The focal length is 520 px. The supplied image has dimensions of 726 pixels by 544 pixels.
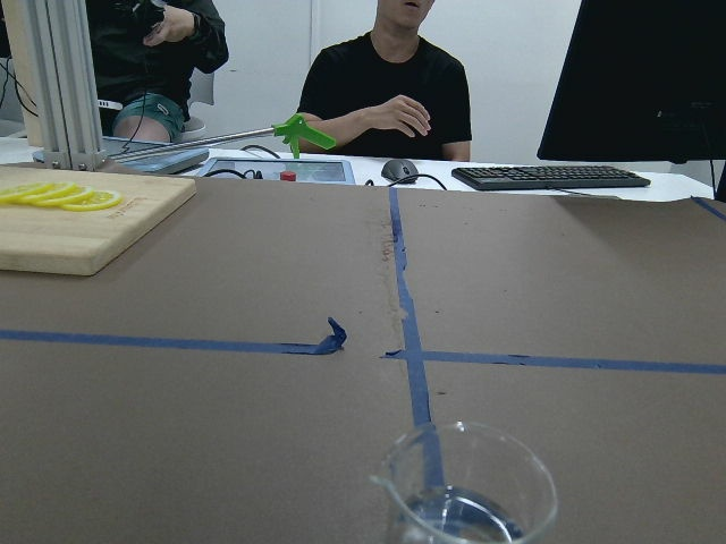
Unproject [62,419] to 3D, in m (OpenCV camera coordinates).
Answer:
(-0.147, 0.073, 0.255)

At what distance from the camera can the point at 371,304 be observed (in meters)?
0.385

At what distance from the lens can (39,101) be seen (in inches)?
24.32

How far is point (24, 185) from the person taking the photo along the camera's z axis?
527 mm

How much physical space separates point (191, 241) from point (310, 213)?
0.142 metres

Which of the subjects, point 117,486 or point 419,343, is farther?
point 419,343

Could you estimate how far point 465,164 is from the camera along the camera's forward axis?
4.364ft

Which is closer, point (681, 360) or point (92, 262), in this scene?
point (681, 360)

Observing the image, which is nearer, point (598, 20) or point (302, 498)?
point (302, 498)

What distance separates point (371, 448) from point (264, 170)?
0.869 m

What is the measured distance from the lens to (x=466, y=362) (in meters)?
0.323

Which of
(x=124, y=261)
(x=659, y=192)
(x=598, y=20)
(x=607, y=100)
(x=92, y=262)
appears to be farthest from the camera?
(x=659, y=192)

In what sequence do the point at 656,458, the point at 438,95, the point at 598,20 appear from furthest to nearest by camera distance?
1. the point at 438,95
2. the point at 598,20
3. the point at 656,458

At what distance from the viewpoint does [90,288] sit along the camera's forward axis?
38.1 centimetres

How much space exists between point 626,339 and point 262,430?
253mm

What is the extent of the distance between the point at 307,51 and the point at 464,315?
2.289m

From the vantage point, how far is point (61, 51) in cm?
59.7

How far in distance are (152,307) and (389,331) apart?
16.4cm

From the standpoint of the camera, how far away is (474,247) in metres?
0.506

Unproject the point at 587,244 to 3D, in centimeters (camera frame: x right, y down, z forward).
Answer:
(22.5, -2.6, 53.1)

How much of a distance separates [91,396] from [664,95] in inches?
31.63

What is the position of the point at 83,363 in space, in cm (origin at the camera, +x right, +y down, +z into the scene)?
(-16.0, 5.3, 29.9)

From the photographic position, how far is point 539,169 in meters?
1.248
